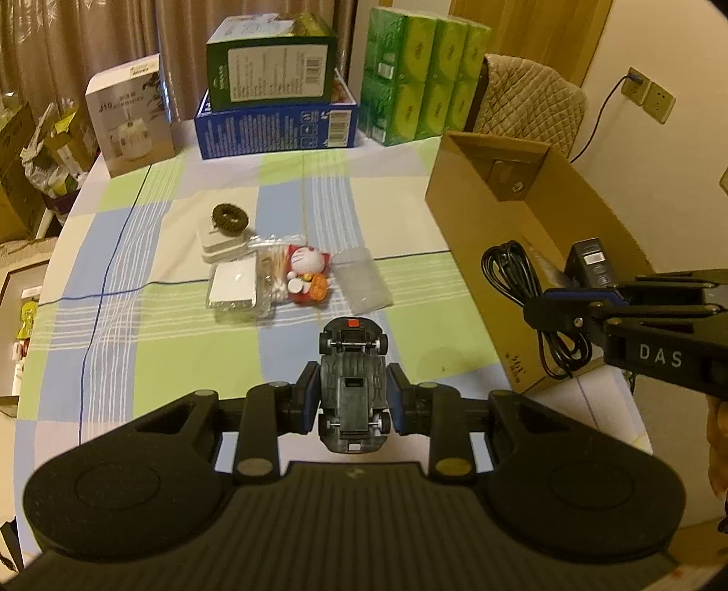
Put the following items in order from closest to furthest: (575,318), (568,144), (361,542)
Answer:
(361,542)
(575,318)
(568,144)

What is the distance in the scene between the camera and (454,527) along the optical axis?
0.144 feet

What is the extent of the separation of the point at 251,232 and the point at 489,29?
604 mm

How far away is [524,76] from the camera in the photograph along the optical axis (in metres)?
0.646

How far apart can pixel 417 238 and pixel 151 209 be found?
1.330 feet

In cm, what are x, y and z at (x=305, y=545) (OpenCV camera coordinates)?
(-0.8, 4.0, 4.1)

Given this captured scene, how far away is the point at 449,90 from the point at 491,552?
713mm

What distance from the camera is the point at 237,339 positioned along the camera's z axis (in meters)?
0.348

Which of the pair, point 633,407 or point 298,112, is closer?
point 633,407

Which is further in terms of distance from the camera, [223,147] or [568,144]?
[568,144]

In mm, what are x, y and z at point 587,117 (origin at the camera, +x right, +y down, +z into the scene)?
(695, -511, 745)

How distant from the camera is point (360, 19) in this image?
105.5 cm

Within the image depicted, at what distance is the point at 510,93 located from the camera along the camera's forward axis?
2.211ft

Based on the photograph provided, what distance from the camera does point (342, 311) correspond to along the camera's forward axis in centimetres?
38.6

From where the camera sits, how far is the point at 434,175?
47.4cm

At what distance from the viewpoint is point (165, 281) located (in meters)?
0.378

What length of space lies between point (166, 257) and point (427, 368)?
1.158 feet

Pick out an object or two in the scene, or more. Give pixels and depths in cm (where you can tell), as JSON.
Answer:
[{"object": "dark ring", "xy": [230, 218]}, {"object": "toy car", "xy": [353, 387], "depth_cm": 14.2}, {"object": "checked tablecloth", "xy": [150, 282], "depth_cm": 36.9}]
